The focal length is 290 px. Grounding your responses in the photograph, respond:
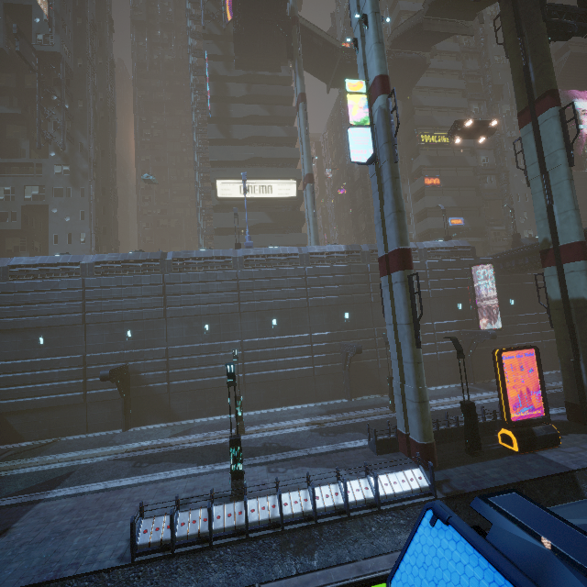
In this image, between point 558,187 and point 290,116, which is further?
point 290,116

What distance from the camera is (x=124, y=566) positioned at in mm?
9234

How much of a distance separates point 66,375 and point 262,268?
1725 cm

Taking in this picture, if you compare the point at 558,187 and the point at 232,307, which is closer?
the point at 558,187

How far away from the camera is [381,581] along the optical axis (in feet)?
28.8

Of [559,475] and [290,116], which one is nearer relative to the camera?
[559,475]

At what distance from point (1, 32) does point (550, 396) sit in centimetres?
6760

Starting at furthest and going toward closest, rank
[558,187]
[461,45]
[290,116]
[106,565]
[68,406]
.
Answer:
[461,45] → [290,116] → [68,406] → [558,187] → [106,565]

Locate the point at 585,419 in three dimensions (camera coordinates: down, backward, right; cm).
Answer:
(693, -1612, 1605)

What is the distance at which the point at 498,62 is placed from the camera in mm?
48500

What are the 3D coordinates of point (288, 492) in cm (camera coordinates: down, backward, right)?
(754, -1115, -19)

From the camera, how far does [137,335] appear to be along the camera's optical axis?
23.6m

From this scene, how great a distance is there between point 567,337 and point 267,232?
31582 millimetres

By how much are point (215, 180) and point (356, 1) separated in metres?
24.6

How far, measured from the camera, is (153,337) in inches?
938

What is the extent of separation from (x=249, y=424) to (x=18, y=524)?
12351mm

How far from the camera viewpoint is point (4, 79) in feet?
122

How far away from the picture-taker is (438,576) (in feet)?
10.9

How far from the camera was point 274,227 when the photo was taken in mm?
39750

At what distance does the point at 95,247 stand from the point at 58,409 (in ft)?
78.1

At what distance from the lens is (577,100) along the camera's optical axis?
174 feet

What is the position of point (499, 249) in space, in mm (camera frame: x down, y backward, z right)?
(-6684, -45031, 31592)

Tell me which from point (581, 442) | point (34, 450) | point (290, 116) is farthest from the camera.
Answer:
point (290, 116)
